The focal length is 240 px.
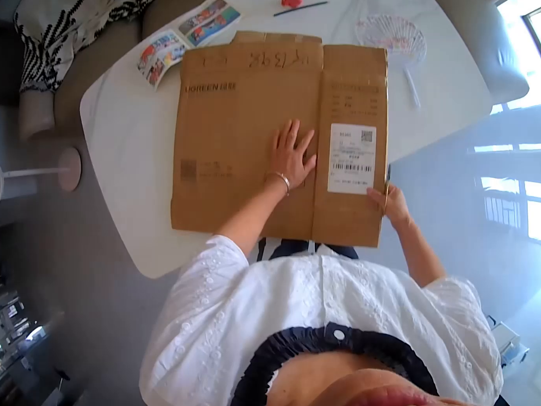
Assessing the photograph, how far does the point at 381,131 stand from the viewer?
0.472 m

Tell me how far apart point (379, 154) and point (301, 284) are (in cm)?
36.4

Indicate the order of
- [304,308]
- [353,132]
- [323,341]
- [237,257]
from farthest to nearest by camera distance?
1. [353,132]
2. [237,257]
3. [304,308]
4. [323,341]

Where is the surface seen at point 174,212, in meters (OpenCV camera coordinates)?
(-0.255, 0.022, 0.597)

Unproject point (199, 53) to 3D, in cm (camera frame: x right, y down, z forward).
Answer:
(-19.8, -39.4, 52.7)

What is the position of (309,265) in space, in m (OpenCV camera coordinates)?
(0.049, 0.080, 0.297)

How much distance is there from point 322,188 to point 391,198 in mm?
153

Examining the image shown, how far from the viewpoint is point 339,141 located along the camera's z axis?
501 millimetres

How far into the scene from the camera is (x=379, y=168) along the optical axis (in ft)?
1.582

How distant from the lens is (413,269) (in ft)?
1.265

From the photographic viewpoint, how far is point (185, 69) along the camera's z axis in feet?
1.769

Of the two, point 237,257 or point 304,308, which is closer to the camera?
point 304,308

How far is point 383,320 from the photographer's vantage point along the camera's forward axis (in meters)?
0.194

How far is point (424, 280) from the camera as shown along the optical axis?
0.347m

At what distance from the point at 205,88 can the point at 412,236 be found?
581 mm

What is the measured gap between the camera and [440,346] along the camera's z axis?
0.151m

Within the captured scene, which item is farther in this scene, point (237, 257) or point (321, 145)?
point (321, 145)

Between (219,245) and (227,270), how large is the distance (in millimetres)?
48

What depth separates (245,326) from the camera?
0.623 feet

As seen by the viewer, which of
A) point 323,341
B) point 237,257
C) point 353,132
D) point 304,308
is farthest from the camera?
point 353,132

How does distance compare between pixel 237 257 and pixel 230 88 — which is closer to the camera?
pixel 237 257

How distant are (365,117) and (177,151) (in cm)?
46.1

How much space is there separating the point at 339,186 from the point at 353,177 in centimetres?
3.7
